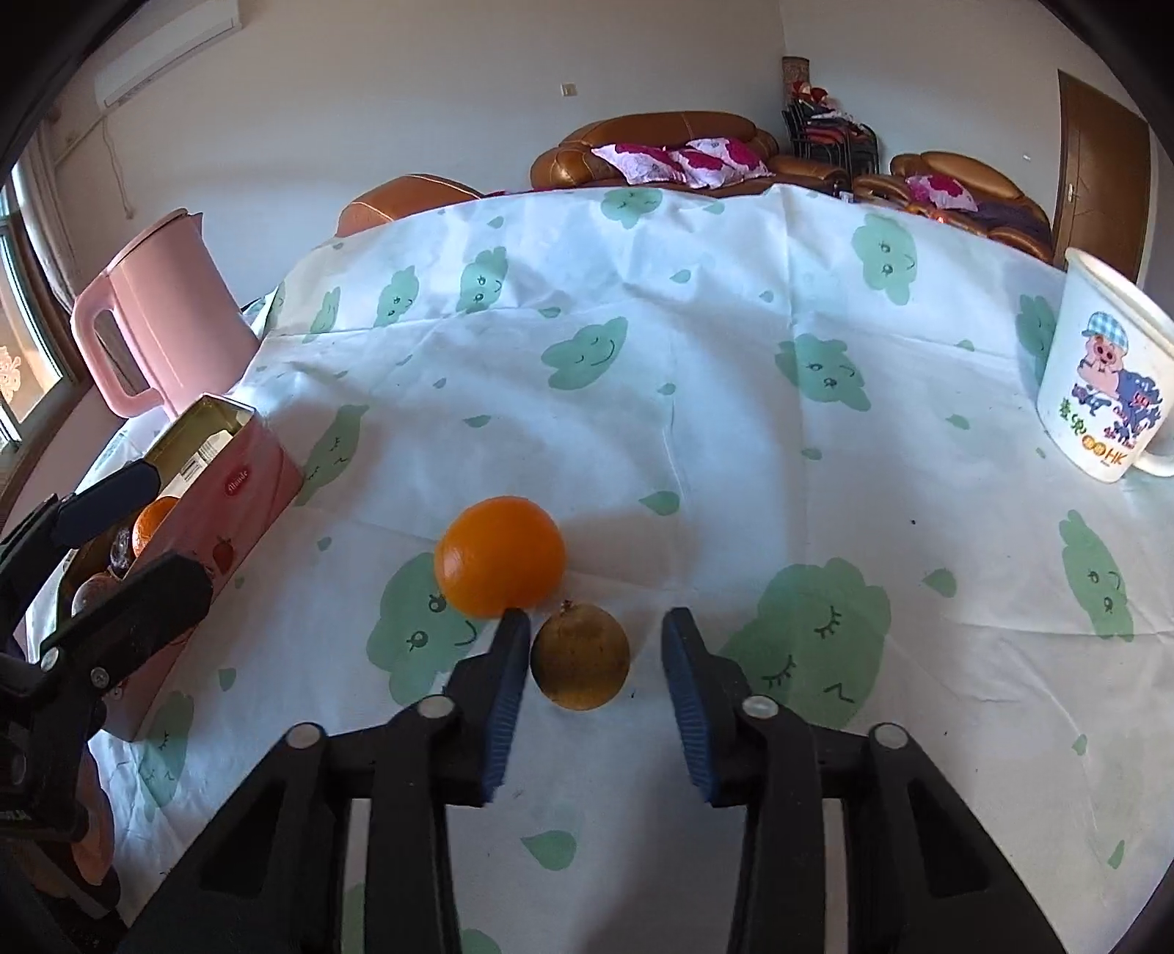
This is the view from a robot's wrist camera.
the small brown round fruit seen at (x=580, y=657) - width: 2.6cm
